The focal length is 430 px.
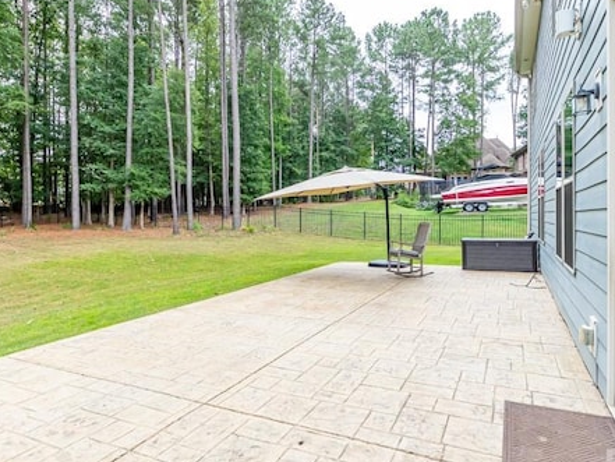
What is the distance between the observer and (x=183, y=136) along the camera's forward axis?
18970 millimetres

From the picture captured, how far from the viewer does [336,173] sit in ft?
27.3

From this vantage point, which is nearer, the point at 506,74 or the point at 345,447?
the point at 345,447

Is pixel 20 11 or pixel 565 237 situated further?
pixel 20 11

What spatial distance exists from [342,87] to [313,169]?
7856mm

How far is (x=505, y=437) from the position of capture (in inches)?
87.1

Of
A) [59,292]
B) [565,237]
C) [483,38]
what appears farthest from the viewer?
[483,38]

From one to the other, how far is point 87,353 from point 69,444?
1553 millimetres

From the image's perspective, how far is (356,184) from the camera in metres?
7.52

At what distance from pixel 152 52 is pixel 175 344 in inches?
790

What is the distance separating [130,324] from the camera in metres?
4.49

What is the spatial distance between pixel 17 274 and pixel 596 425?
9.01 metres

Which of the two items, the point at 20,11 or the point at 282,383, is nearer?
the point at 282,383

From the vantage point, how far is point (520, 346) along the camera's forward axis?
3.69 m

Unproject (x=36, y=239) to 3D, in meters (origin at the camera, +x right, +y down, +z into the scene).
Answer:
(-8.73, 0.27, 13.85)

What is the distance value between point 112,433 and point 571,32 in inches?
168

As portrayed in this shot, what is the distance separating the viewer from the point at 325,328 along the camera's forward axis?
4268mm

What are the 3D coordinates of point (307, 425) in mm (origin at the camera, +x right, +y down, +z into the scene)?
(-1, 1061, 2358)

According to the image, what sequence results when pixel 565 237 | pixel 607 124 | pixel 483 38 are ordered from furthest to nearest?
pixel 483 38
pixel 565 237
pixel 607 124

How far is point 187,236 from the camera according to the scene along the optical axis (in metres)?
15.7

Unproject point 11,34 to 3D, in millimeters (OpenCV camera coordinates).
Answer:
(-11176, -7424, 16245)

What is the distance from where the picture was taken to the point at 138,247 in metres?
12.3

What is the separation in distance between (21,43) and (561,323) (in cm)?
2108
